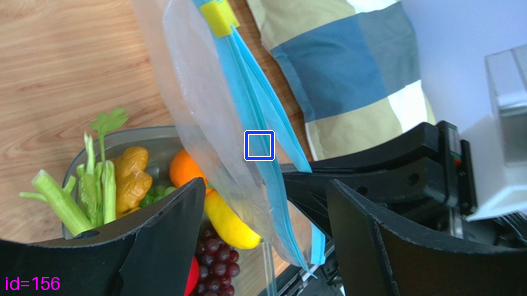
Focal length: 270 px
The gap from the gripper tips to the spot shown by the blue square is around 2cm.
